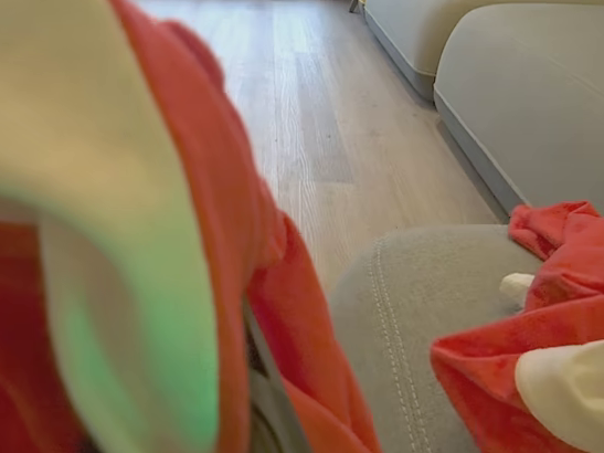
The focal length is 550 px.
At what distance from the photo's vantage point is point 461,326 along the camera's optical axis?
1.320 ft

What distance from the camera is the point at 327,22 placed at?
113.35 inches

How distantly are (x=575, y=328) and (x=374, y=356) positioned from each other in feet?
0.47

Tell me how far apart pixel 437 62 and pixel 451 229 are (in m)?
1.40

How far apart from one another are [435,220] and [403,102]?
29.77 inches

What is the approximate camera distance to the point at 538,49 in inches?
46.60

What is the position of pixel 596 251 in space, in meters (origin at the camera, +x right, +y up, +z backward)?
(0.182, -0.015, -0.386)

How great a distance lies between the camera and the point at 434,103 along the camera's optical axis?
171.5 centimetres

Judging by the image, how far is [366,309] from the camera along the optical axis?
46.3 cm

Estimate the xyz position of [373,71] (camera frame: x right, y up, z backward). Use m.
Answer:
(0.268, 0.596, -2.180)

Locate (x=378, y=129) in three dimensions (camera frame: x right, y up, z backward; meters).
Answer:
(0.217, 0.284, -1.682)

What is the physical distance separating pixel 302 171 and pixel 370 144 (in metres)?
0.28

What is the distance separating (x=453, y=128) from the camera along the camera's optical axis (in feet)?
5.14

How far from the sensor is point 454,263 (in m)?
0.47

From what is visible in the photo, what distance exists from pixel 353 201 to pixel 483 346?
39.35 inches

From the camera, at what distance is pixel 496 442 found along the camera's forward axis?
290 mm

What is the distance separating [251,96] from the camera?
6.107 ft

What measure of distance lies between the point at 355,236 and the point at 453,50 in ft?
2.35
